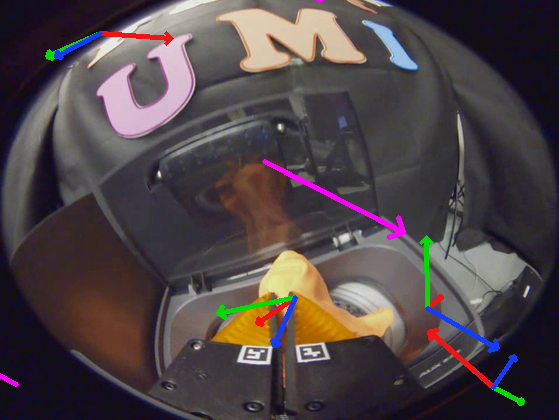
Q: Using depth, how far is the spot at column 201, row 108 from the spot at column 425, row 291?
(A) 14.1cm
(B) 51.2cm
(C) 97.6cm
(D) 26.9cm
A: (B) 51.2cm
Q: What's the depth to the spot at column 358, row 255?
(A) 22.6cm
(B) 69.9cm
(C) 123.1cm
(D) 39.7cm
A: (A) 22.6cm
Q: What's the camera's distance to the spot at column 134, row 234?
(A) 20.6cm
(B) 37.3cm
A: (A) 20.6cm
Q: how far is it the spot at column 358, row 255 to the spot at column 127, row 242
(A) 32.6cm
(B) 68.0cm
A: (A) 32.6cm
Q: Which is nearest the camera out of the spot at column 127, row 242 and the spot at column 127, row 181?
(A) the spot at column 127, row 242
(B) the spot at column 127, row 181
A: (B) the spot at column 127, row 181
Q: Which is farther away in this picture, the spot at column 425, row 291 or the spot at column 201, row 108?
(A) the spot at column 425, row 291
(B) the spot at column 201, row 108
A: (B) the spot at column 201, row 108
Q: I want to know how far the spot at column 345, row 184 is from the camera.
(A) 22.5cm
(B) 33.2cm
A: (A) 22.5cm
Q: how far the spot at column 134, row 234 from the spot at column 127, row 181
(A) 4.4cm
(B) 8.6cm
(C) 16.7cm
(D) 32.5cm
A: (B) 8.6cm
